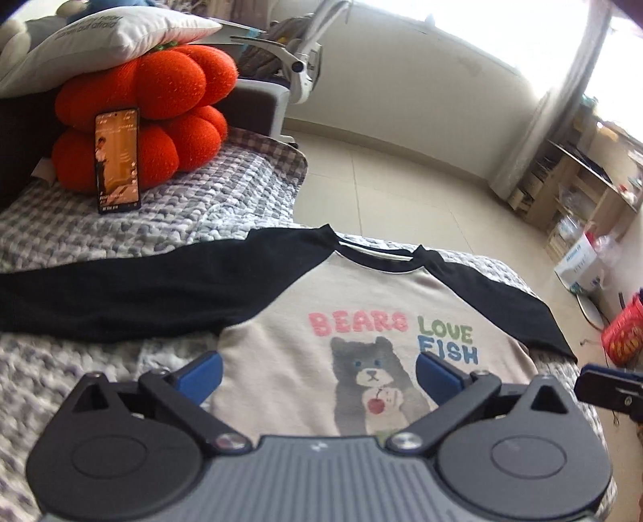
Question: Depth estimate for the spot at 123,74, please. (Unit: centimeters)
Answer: Roughly 30.9 cm

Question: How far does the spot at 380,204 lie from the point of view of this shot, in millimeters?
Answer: Roughly 1474 mm

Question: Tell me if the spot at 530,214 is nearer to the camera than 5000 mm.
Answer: Yes

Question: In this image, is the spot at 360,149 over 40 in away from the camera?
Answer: Yes

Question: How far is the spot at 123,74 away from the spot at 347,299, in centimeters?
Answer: Roughly 48.4 cm

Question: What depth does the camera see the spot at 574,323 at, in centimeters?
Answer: Roughly 118.8 cm

